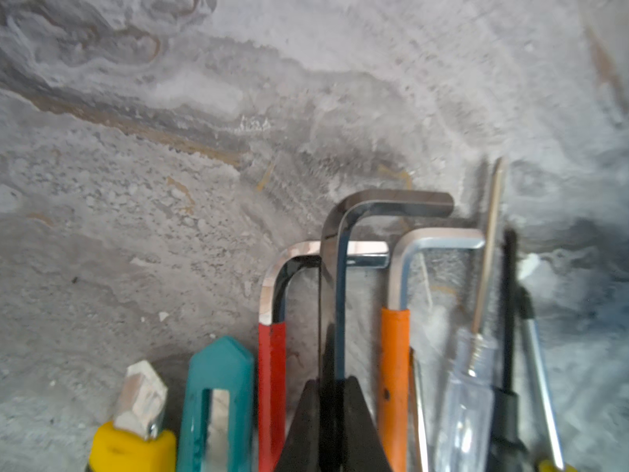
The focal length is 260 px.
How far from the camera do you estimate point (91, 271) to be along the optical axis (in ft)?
0.35

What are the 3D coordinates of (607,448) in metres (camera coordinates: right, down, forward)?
(0.140, 0.094, 0.114)

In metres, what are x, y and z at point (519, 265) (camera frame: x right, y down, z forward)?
(0.094, 0.013, 0.115)

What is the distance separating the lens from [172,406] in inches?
4.27

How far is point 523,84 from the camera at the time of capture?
4.64 inches

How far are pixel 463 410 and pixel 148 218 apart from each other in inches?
5.79

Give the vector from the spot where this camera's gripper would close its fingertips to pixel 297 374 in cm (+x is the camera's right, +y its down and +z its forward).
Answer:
(-1.2, 0.1, 1.8)

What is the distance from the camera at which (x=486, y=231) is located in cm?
11.4

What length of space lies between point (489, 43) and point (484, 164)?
0.170 feet

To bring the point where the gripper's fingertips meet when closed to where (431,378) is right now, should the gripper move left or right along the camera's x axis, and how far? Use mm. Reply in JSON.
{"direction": "right", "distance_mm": 47}

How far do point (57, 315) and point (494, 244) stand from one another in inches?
7.11

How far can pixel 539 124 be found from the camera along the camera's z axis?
4.63 inches

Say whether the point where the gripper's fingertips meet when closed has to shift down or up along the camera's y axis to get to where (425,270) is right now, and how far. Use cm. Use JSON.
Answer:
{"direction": "up", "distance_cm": 3.9}

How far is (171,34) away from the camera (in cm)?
11.2

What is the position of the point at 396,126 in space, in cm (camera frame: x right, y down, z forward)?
(3.6, -4.4, 11.5)

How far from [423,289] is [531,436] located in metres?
0.08

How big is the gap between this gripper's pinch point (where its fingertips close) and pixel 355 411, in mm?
21

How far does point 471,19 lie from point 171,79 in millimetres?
132

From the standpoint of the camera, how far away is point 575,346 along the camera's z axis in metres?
0.12

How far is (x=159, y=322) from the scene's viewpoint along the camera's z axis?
0.357ft

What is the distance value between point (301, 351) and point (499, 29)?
0.530ft

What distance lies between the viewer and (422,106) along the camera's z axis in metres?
0.12
